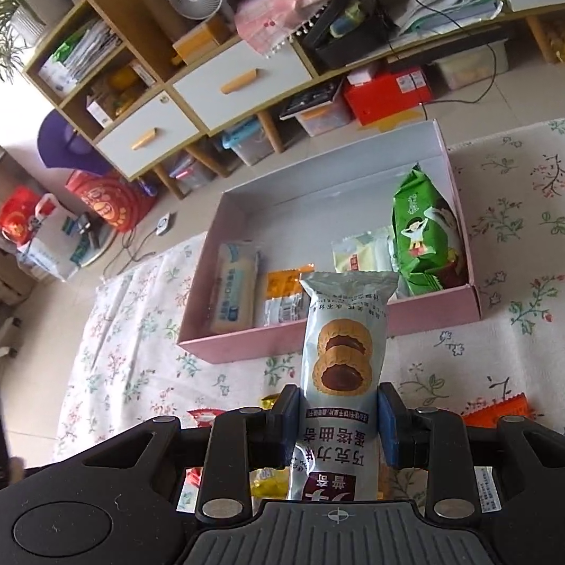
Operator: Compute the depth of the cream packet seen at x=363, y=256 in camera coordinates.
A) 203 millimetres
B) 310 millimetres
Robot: B)
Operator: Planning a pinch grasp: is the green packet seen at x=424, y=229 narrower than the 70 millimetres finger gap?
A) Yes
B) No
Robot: A)
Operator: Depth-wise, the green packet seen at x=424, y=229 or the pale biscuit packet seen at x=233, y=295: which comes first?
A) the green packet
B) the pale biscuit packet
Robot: A)
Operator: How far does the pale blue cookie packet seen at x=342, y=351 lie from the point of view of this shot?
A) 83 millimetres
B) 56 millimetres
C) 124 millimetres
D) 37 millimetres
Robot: C)
